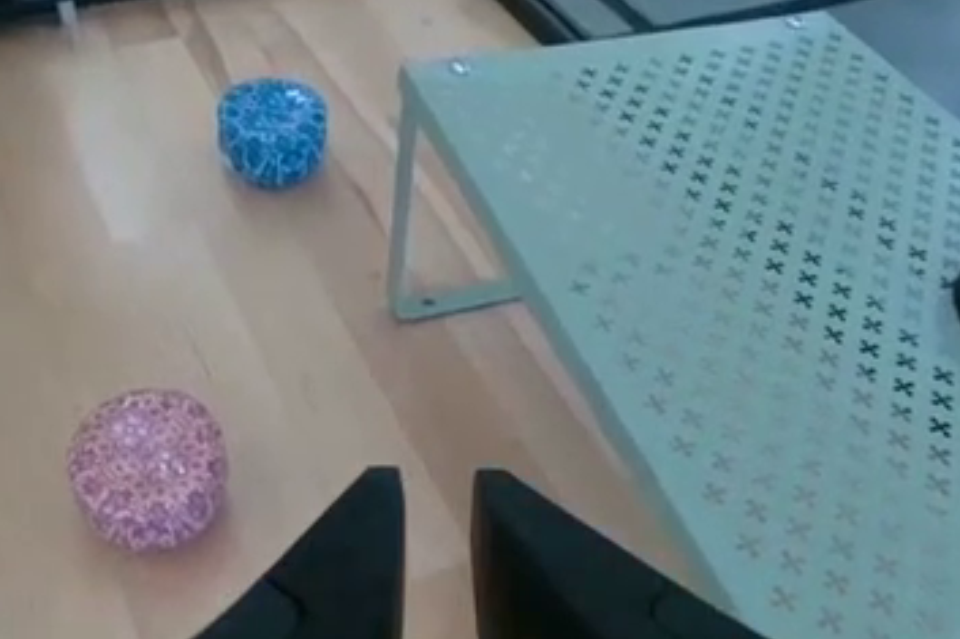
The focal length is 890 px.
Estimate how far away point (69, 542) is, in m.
0.364
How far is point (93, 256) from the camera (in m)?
0.470
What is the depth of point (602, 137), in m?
0.340
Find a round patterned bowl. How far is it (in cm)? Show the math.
Pixel: (273, 115)
Edges: (273, 80), (273, 188)
Apparent size = 188 − 80 = 108 px
Physical size ≈ 6.5 cm
Distance from the camera = focal length × physical size / apparent size = 890 × 6.5 / 108 = 53.6 cm
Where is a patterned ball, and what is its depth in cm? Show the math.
Pixel: (145, 460)
Edges: (148, 390), (148, 550)
Apparent size = 550 − 390 = 160 px
Physical size ≈ 6.5 cm
Distance from the camera = focal length × physical size / apparent size = 890 × 6.5 / 160 = 36.2 cm
